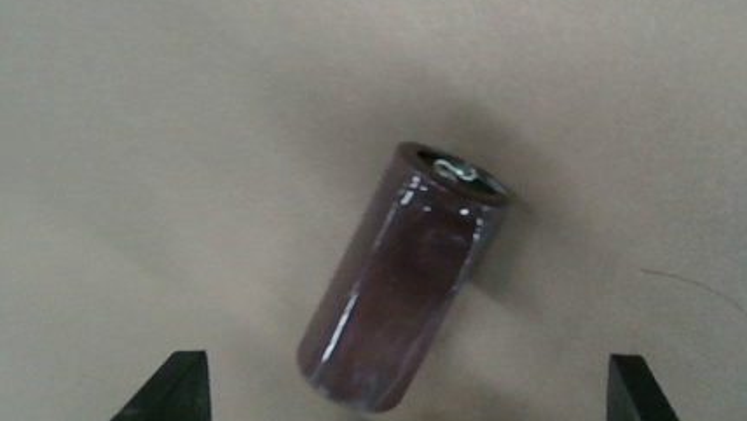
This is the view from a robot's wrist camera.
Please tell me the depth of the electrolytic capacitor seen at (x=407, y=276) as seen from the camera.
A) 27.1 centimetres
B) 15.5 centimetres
B
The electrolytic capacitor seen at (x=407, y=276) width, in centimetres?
2.8 centimetres.
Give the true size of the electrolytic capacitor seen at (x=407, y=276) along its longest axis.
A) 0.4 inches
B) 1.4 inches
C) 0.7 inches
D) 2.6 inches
D
